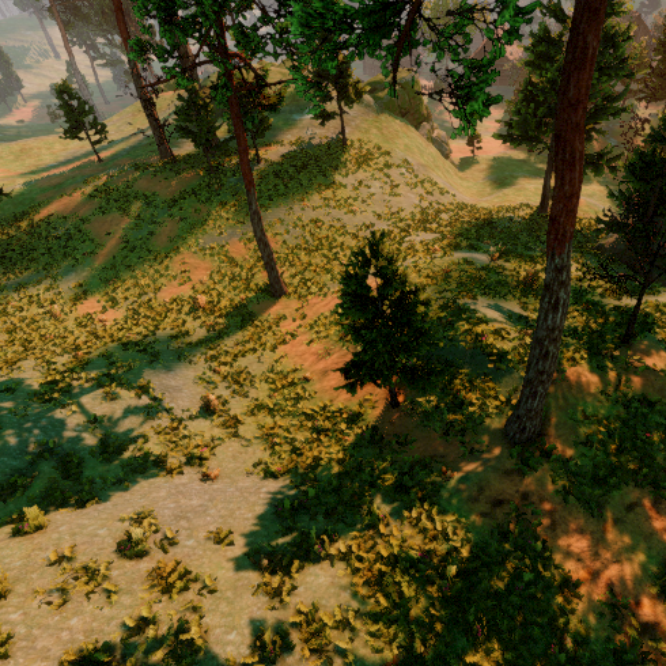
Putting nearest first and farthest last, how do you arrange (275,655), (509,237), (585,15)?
(585,15), (275,655), (509,237)

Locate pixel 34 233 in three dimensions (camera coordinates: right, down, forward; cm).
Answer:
(-1998, -680, 3002)

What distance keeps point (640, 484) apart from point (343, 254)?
18.6 metres

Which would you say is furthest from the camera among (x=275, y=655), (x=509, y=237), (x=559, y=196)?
(x=509, y=237)

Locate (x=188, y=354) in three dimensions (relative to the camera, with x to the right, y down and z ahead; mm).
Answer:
(-6279, 870, 19440)

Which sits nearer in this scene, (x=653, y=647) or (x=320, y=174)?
(x=653, y=647)

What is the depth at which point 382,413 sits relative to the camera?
46.5 feet

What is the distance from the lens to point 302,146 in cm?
3536

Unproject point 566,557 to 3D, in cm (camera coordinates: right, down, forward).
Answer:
(503, 481, 936)

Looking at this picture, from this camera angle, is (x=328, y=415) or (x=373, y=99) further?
(x=373, y=99)

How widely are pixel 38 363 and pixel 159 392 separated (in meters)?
5.19

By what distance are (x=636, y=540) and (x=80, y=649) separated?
11.0m

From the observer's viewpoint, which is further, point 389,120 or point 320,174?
point 389,120

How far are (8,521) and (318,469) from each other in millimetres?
7545

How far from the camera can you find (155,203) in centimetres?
2922

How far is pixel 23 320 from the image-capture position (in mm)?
22801

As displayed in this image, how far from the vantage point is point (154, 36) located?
71.5 metres

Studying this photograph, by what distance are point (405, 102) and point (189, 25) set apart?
104 ft

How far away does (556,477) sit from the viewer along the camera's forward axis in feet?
34.9

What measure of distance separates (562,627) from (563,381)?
6.36 meters

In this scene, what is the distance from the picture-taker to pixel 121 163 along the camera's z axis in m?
35.2

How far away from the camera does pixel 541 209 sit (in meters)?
33.2

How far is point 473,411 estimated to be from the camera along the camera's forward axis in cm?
1279
